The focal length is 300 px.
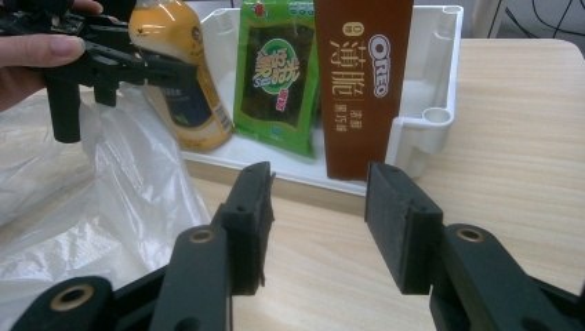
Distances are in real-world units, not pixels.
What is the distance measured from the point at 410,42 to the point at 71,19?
32.5 centimetres

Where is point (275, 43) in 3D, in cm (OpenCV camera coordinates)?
(-1.6, -11.4, 27.9)

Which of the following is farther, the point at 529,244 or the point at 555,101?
the point at 555,101

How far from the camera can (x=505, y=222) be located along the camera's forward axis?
0.22 m

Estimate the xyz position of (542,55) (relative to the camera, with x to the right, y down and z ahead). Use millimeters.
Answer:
(296, -131, 352)

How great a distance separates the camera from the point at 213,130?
1.021 feet

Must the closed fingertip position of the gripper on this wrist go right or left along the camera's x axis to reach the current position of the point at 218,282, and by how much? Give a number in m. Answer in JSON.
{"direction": "left", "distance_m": 0.023}

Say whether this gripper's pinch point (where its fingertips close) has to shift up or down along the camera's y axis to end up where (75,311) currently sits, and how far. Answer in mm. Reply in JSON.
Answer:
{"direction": "down", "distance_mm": 19}

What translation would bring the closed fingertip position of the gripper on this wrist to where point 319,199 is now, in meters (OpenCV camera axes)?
(0.014, 0.022, 0.141)

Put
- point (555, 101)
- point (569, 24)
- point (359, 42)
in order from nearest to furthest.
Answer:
point (359, 42), point (555, 101), point (569, 24)

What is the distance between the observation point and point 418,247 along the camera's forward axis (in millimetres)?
73

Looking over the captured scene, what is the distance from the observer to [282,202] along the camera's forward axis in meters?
0.27

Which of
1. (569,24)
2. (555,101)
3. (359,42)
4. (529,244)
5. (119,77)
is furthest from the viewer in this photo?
(569,24)

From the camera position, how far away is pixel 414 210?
0.231 ft

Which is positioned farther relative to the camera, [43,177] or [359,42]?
[43,177]

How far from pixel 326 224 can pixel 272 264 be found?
0.173 feet

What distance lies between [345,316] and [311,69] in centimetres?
19.6

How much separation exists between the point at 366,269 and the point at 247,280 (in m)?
0.16

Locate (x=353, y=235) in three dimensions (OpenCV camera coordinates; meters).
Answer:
(0.047, 0.054, 0.232)

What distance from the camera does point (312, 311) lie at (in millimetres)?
199

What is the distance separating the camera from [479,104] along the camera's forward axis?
31.3 centimetres

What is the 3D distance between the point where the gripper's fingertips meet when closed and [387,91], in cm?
11.1

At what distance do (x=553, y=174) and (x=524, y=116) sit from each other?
7.5 cm

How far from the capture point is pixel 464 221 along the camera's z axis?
0.740ft

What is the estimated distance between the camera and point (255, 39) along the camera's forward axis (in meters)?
0.29

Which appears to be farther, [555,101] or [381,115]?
[555,101]

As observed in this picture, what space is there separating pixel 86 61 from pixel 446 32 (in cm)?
32.2
